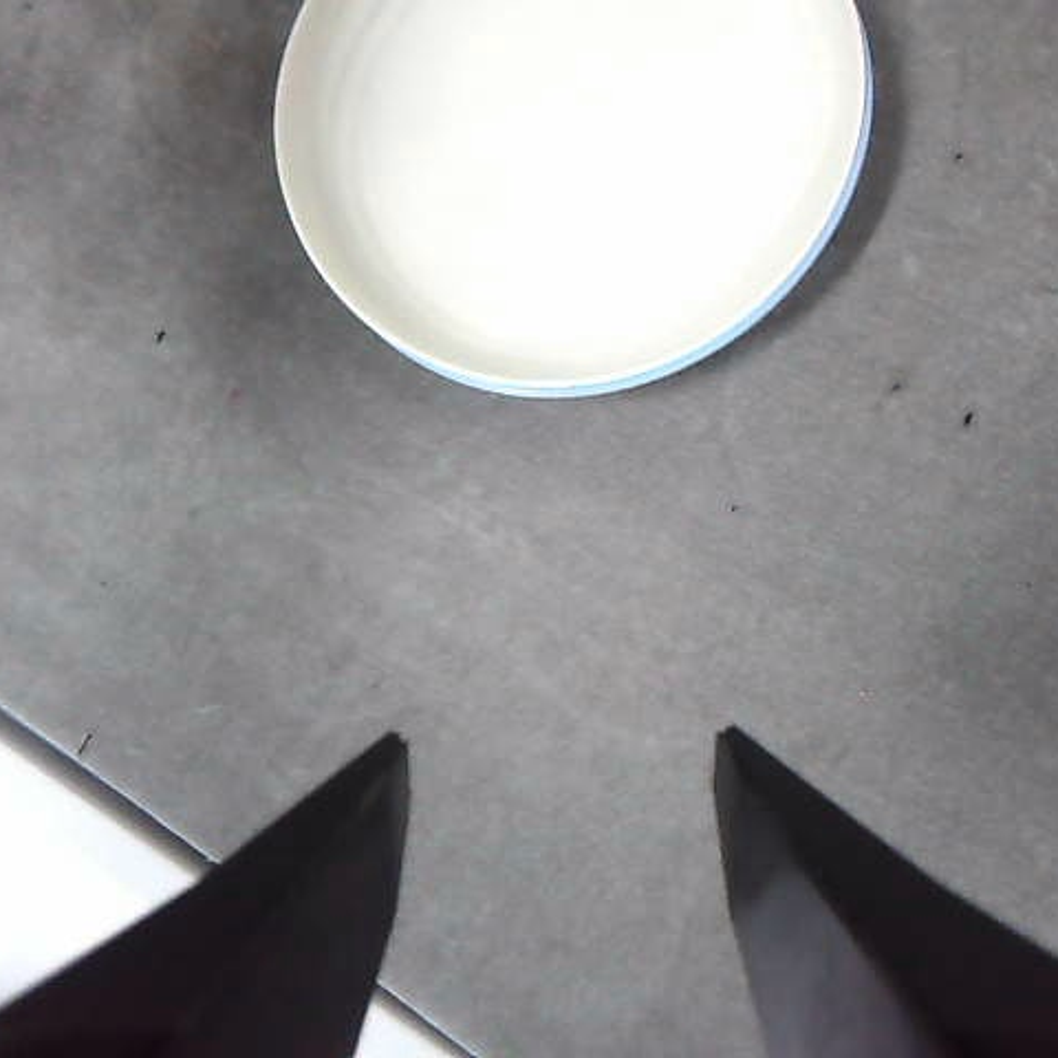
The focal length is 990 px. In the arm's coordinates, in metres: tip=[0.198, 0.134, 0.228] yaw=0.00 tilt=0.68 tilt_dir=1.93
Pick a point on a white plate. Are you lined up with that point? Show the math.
White plate: at (574, 179)
Where the gripper would land if lowered straight down: (732, 784)
Gap right in the image ≈ -0.048 m
Gap up in the image ≈ 0.211 m
Image right, in the arm's axes = (cos(yaw), sin(yaw)) = (cos(0.00), sin(0.00)) = (1.000, 0.000)
Image up, in the arm's axes = (-sin(yaw), cos(yaw)) = (0.000, 1.000)
Move = gap right × image right + gap up × image up = -0.048 × (1.000, 0.000) + 0.211 × (0.000, 1.000) = (-0.048, 0.211) m
New position = tip + move = (0.198, 0.134) + (-0.048, 0.211) = (0.150, 0.345) m
Length of the move = √((-0.048)² + 0.211²) = 0.216 m
Lined up (within 0.02 m)? 0.216 ≥ 0.02, so no
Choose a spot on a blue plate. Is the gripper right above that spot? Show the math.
Blue plate: at (838, 210)
Where the gripper would land if lowered straight down: (732, 784)
Gap right in the image ≈ 0.042 m
Gap up in the image ≈ 0.175 m
Image right, in the arm's axes = (cos(yaw), sin(yaw)) = (cos(0.00), sin(0.00)) = (1.000, 0.000)
Image up, in the arm's axes = (-sin(yaw), cos(yaw)) = (0.000, 1.000)
Move = gap right × image right + gap up × image up = 0.042 × (1.000, 0.000) + 0.175 × (0.000, 1.000) = (0.042, 0.175) m
New position = tip + move = (0.198, 0.134) + (0.042, 0.175) = (0.240, 0.309) m
Length of the move = √(0.042² + 0.175²) = 0.180 m
Lined up (within 0.02 m)? 0.180 ≥ 0.02, so no
